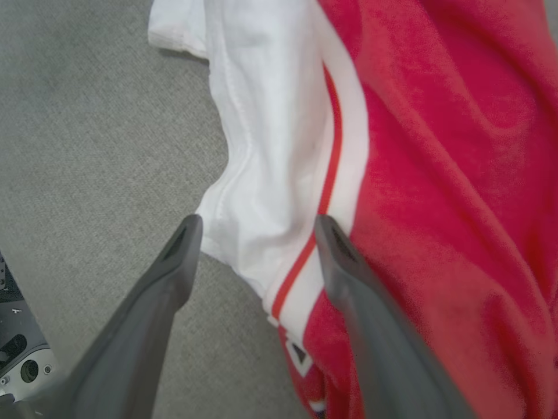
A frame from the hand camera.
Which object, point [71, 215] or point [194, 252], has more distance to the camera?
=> point [71, 215]
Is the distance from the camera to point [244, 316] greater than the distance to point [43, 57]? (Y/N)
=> N
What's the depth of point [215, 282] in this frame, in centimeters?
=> 13.2 cm
